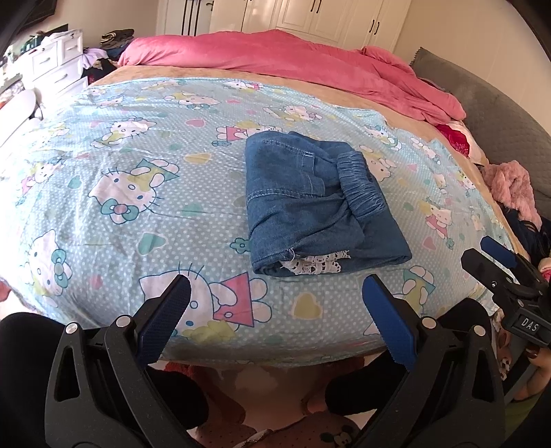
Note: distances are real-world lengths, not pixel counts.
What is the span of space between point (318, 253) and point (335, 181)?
9.2cm

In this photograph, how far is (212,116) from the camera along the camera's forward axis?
1.166ft

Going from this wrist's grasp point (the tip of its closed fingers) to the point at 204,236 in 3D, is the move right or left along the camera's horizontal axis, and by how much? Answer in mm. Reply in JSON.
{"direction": "left", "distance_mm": 70}

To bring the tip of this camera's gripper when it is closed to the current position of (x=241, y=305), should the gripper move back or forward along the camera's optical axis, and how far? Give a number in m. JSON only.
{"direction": "forward", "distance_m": 0.047}

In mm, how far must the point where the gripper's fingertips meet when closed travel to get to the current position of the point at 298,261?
54

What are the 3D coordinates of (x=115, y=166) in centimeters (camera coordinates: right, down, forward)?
(-21.8, -7.4, 22.3)

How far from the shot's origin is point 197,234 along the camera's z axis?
0.662ft

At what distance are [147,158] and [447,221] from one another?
517mm

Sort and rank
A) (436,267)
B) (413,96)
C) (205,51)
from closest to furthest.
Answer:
(436,267), (205,51), (413,96)

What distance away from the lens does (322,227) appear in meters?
0.169

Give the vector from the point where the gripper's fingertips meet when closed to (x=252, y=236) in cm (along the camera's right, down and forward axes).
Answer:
(-1.9, -2.1, 4.9)

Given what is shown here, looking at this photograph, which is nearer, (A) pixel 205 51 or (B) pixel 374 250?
(B) pixel 374 250

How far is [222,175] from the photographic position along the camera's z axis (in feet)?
0.853

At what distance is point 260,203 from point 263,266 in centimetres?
5.5

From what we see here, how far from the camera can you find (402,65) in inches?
32.41

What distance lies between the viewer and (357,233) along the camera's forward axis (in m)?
0.178

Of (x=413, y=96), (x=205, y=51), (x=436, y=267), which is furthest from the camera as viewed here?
(x=413, y=96)

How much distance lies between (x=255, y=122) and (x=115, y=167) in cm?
26.1

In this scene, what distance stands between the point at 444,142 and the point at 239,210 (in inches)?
43.75

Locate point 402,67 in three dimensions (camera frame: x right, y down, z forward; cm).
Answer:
(74.2, -89.5, 83.2)

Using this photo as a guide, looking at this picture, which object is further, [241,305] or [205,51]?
[205,51]

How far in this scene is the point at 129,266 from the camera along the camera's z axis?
0.541 ft

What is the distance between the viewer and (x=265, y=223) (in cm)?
17.2

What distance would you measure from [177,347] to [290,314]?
11.4 cm

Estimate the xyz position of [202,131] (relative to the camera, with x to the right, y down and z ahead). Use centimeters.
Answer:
(-12.3, -14.9, 32.1)

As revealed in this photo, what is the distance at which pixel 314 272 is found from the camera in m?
0.188
